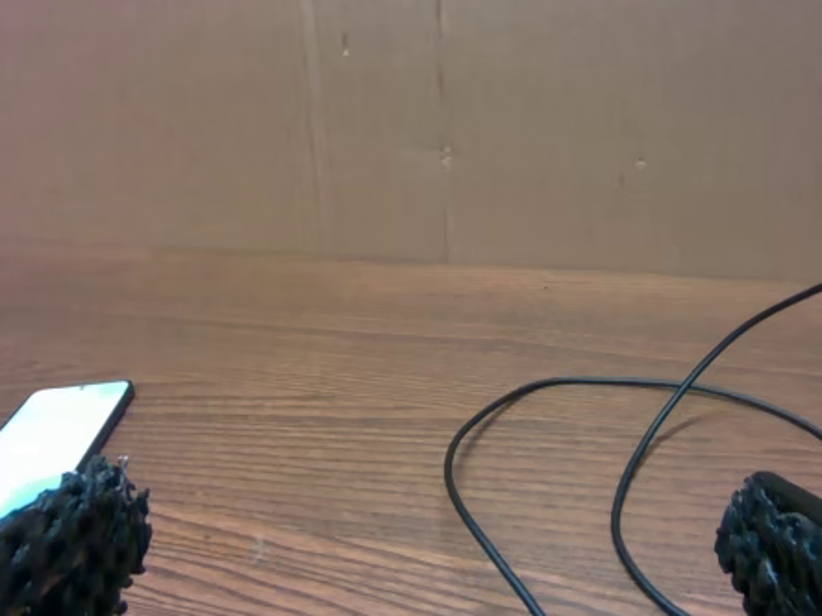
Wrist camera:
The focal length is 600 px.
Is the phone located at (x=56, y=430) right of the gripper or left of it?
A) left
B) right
A
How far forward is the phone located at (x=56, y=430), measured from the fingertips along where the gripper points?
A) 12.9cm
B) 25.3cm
B
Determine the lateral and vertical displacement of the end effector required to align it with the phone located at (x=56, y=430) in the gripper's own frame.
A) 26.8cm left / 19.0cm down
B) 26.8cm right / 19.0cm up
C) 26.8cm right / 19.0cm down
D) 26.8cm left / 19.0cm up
A
